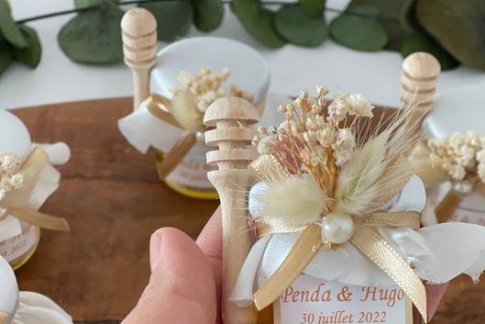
**Question:** How far should the jaws open to grab the ribbon bow at (357, 240)?
A) 2.0 cm B) 4.5 cm
**Answer:** B

**Question:** At what distance from the camera does the wooden honey dipper at (233, 191) appear?
A) 99.8 cm B) 41.1 cm C) 26.4 cm D) 64.1 cm
**Answer:** B

